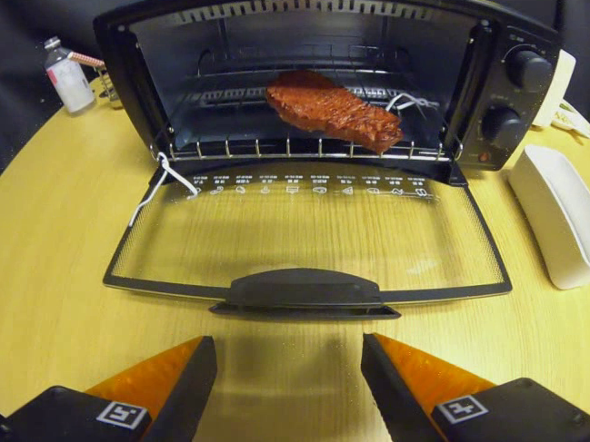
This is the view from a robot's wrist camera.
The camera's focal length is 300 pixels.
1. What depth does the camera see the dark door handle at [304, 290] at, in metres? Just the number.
0.172
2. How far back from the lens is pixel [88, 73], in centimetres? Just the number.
53.6
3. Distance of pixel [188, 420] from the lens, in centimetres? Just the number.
8.2
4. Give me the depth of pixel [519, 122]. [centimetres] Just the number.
16.8
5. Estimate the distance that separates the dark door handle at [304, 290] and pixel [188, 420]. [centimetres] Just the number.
10.8
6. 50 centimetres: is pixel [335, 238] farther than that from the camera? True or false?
false
